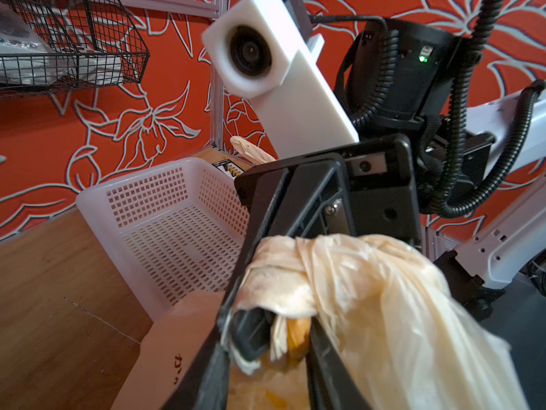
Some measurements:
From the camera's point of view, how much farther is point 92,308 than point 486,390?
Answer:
Just about 30.2 centimeters.
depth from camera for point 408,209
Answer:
Roughly 11.9 centimeters.
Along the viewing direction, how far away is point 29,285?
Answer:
It's about 37.4 centimeters away.
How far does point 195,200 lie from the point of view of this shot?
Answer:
About 58.2 centimeters from the camera.
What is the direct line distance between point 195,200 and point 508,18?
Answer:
I get 73.2 centimeters.
